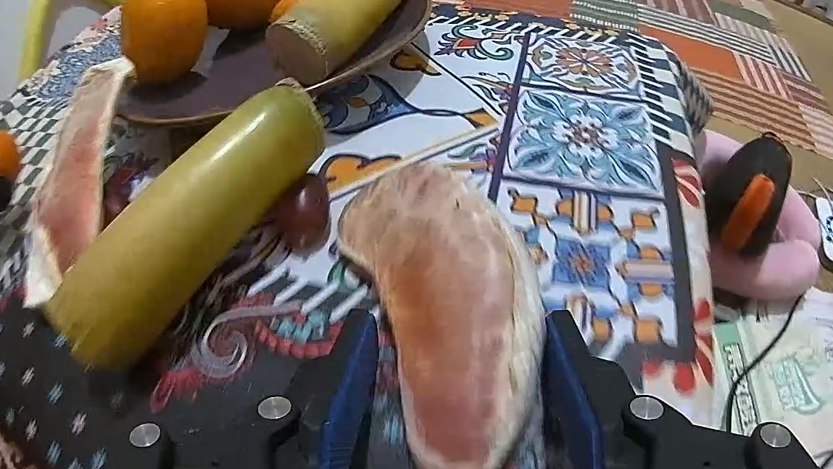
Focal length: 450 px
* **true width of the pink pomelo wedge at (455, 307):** 0.040 m
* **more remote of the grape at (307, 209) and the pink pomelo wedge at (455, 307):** the grape
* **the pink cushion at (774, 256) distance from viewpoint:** 0.313 m
